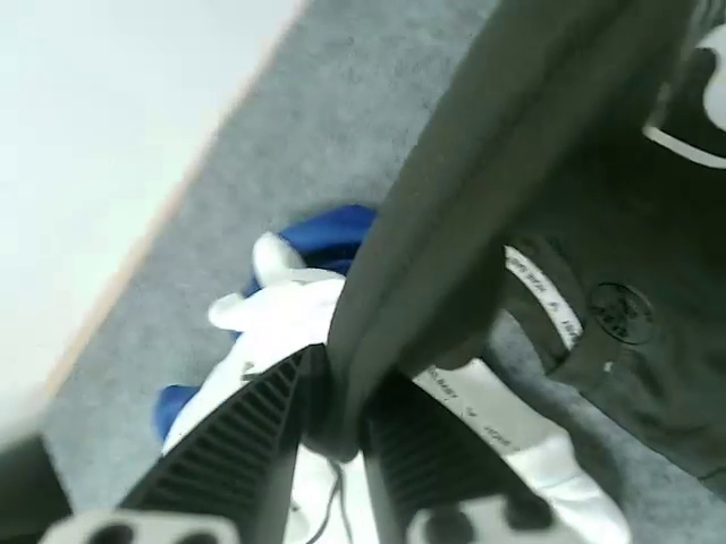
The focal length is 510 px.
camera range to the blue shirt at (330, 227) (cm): 30.7
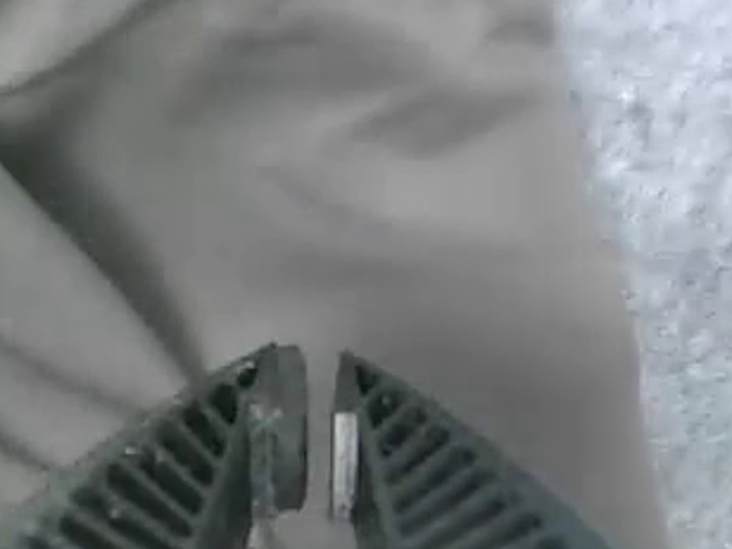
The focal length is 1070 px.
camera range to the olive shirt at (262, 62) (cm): 14.4
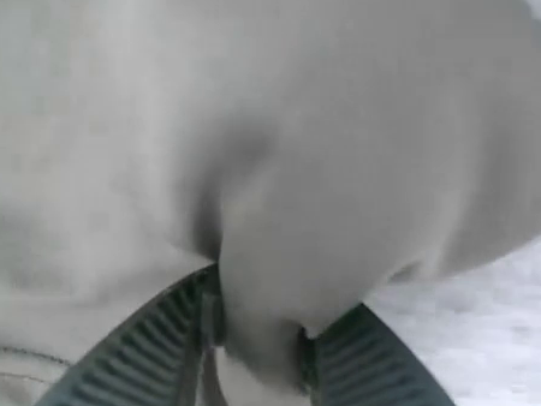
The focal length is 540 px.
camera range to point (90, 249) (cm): 15.8
